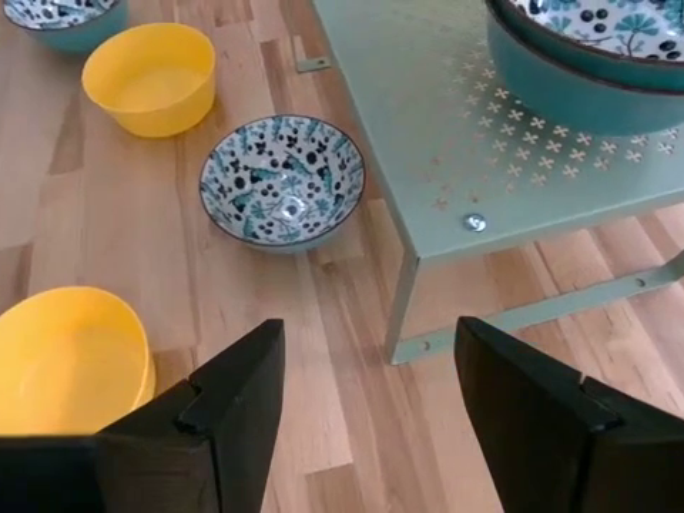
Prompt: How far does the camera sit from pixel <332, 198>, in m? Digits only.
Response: 0.369

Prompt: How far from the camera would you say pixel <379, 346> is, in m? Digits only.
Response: 0.330

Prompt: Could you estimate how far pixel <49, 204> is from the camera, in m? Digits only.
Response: 0.395

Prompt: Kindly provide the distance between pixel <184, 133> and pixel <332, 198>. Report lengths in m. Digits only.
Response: 0.170

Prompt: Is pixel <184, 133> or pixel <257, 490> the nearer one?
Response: pixel <257, 490>

